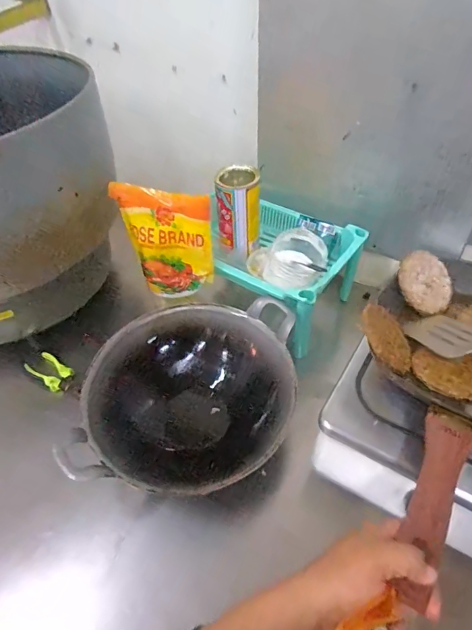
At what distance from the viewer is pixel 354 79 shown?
0.588 metres

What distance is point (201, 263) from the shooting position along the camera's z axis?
0.633 metres

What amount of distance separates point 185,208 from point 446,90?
382mm

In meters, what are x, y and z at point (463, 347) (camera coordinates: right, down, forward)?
(0.248, 0.036, 0.448)

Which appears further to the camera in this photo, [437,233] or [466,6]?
[437,233]

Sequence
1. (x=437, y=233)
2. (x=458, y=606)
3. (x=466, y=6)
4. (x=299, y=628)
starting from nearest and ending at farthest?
(x=299, y=628)
(x=458, y=606)
(x=466, y=6)
(x=437, y=233)

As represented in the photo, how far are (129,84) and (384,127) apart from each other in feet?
2.332

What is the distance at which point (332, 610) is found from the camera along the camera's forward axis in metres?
0.288

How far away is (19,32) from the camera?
899mm

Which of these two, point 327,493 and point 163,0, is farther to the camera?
point 163,0

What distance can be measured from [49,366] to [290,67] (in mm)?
613

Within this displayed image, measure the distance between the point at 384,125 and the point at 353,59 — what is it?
0.101 metres

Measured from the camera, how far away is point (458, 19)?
49.2cm

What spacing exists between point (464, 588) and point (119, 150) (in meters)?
1.123

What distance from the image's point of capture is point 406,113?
0.587 metres

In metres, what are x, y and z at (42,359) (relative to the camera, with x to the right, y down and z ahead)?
(-0.328, 0.076, 0.699)

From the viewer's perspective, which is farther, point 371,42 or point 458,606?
point 371,42

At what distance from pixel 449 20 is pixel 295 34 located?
0.200 meters

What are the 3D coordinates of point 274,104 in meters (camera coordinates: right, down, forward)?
(0.062, -0.340, 0.665)

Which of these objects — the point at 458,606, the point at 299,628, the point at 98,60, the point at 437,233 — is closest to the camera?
the point at 299,628

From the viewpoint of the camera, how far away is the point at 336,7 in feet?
1.782

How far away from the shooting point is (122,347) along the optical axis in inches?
23.95

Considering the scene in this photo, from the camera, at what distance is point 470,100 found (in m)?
0.540
